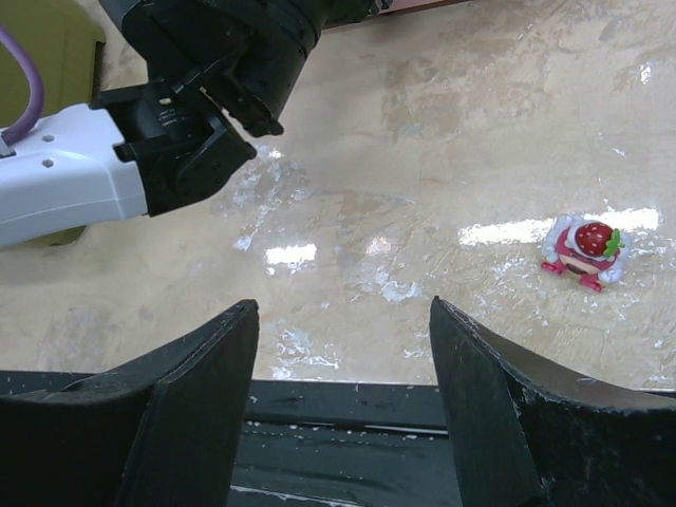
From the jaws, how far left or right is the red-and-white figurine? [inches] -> 5.8 inches right.
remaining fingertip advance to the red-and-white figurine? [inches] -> Approximately 3.3 inches.
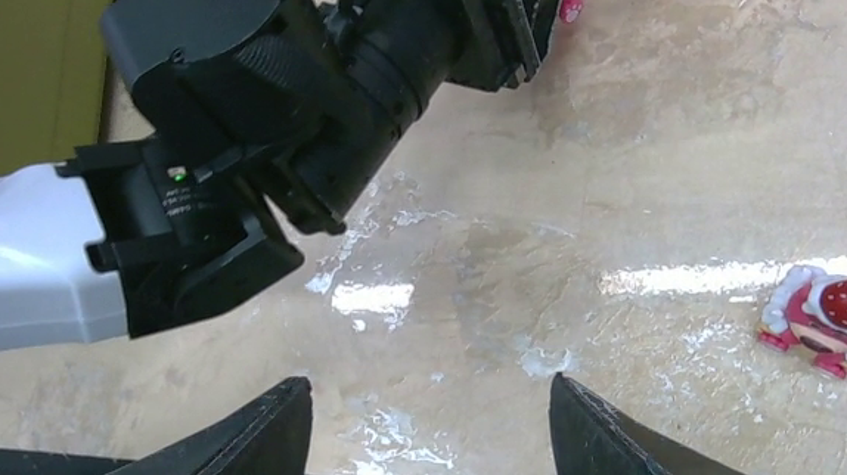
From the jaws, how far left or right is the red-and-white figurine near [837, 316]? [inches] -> 6.7 inches right.
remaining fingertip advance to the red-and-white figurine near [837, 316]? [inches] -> Approximately 2.9 inches.
